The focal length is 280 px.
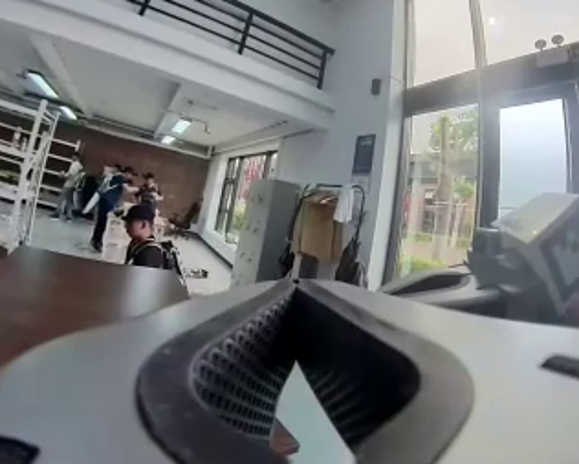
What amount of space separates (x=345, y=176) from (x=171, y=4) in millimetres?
2983

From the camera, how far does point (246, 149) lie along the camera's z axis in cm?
548.7

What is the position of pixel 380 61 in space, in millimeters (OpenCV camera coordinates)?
(1112, -1964, 2715)

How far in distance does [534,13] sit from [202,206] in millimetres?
6787

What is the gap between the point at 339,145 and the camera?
324.6cm

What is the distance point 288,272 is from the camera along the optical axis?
3.469 m

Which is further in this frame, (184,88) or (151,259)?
(184,88)

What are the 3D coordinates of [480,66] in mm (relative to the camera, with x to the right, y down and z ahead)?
(1894, -1457, 1982)

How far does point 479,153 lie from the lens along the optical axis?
82.15 inches

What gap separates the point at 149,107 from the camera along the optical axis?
168.68 inches

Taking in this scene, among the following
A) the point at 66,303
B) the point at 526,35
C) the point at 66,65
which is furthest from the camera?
the point at 66,65

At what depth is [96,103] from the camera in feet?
14.844

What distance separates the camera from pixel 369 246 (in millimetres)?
2796

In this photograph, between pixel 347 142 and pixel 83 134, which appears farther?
pixel 83 134

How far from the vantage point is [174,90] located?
11.056 feet

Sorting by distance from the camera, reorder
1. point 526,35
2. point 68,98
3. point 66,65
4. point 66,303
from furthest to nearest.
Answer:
point 68,98
point 66,65
point 526,35
point 66,303

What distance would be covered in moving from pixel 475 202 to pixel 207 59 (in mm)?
3058

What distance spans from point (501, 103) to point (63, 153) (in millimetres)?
8087

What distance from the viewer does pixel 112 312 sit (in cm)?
89.5

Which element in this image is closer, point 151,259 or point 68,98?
point 151,259

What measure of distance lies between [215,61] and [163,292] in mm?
2465

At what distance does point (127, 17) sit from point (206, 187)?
4692 mm

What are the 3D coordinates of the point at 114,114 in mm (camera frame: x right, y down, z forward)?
(-4008, -2400, 5157)
